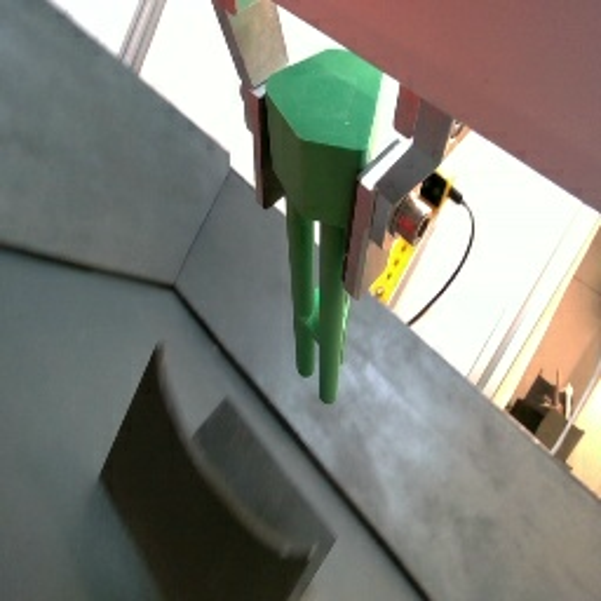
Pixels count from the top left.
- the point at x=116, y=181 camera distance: 17.0 inches
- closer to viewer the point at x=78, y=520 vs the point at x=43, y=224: the point at x=78, y=520
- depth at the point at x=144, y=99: 19.0 inches
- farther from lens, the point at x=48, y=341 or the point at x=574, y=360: the point at x=574, y=360
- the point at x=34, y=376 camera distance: 9.7 inches
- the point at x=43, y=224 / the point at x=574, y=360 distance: 206.3 inches
